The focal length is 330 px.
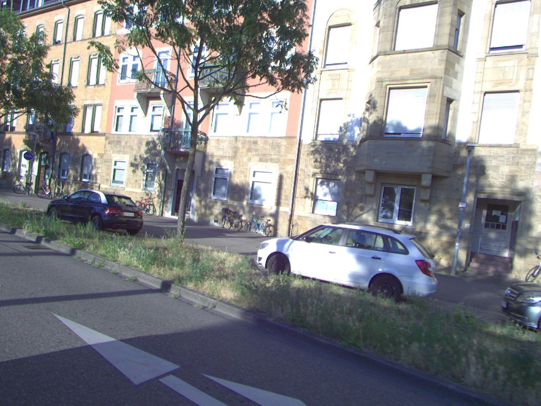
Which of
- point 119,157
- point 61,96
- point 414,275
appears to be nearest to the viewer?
point 414,275

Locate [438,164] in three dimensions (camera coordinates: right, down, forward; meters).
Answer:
(6.73, -1.46, 13.54)

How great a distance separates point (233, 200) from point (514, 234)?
13260mm

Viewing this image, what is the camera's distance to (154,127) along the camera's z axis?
22.2m

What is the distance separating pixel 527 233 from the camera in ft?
41.8

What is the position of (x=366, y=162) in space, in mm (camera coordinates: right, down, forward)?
(4180, -1694, 14596)

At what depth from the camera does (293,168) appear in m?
17.2

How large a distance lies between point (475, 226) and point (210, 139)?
1425cm

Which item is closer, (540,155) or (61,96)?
(540,155)

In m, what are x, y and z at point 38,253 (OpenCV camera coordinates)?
(-5.05, 1.06, 7.16)

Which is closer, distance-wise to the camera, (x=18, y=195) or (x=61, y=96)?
(x=61, y=96)

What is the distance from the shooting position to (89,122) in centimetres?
2528

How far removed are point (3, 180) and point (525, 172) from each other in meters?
37.8

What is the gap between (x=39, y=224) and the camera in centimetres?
1019

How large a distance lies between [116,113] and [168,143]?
19.1ft

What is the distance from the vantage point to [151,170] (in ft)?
71.7

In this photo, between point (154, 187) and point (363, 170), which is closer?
point (363, 170)

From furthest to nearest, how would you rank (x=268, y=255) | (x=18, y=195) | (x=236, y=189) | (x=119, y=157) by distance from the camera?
(x=18, y=195)
(x=119, y=157)
(x=236, y=189)
(x=268, y=255)

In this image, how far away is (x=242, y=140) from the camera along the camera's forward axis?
1870 cm

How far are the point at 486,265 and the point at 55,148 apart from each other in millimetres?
29931

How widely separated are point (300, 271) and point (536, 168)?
36.2 ft

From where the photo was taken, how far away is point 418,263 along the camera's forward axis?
6565 mm

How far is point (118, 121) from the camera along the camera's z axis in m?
23.8
